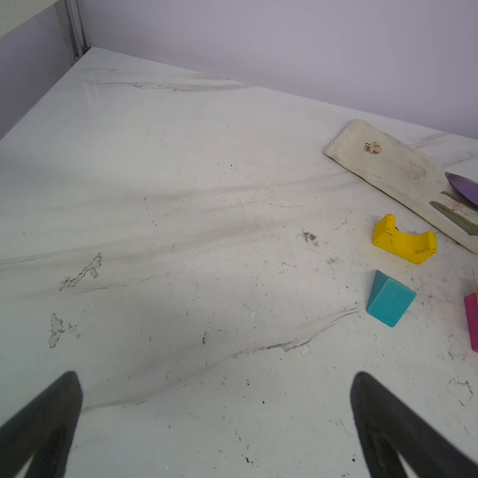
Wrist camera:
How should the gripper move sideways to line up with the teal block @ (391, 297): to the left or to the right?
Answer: right
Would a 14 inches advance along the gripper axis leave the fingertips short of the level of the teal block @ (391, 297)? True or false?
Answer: false
